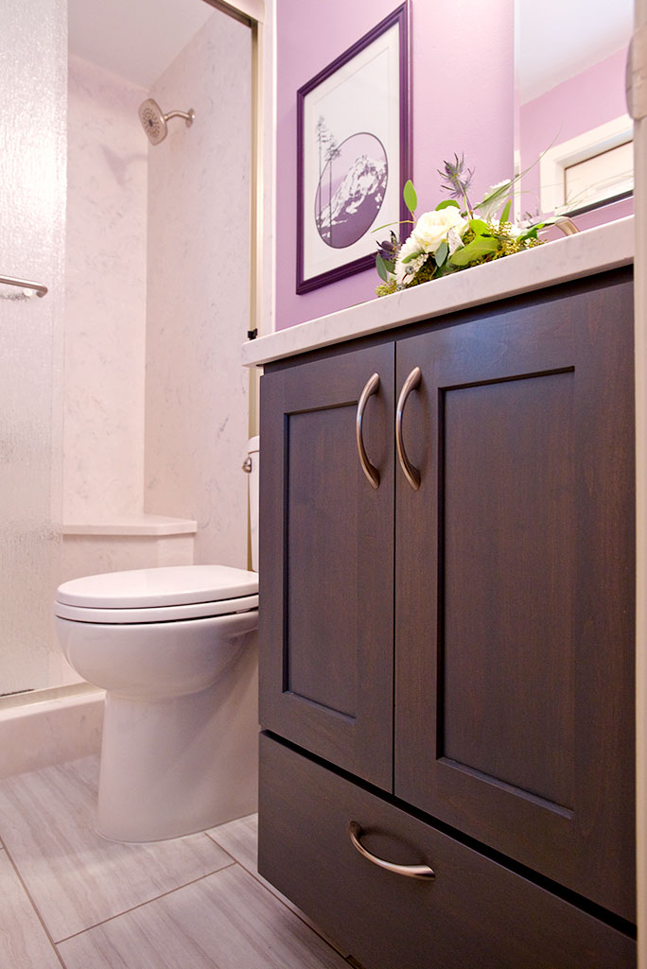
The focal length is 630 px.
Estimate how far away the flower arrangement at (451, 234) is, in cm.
83.9
